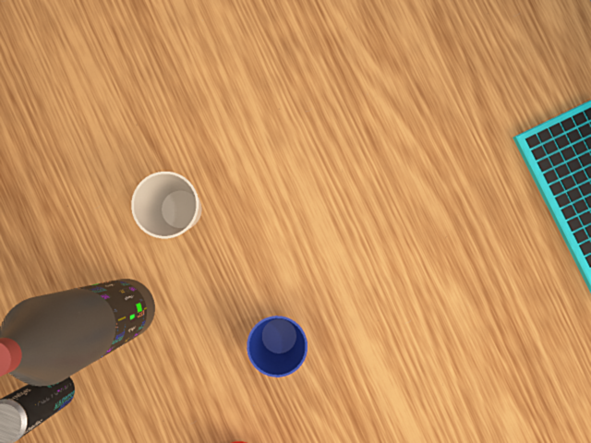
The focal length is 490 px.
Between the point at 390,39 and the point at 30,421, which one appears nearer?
the point at 30,421

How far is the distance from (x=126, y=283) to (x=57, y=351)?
8.53 inches

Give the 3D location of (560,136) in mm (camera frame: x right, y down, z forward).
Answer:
(383, -124, 709)

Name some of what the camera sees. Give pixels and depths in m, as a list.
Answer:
- bottle (72, 329): 0.469 m
- cup (277, 346): 0.706 m
- can (31, 408): 0.593 m

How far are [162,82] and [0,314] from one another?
41.4 cm

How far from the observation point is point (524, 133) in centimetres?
70.9

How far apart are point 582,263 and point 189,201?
573 mm

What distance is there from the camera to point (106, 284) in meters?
0.620

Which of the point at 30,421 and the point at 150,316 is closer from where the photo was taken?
the point at 30,421

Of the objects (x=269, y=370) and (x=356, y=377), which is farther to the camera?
(x=356, y=377)

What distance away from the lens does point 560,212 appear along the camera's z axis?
704 mm

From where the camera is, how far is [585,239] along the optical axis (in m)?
0.699

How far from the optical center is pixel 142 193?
648 millimetres

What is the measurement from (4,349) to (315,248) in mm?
418

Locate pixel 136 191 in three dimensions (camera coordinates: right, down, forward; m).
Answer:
(-0.206, -0.039, 0.632)

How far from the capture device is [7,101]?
0.727 m

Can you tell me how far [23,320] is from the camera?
44.7cm

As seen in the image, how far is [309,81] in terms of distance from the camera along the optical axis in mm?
727
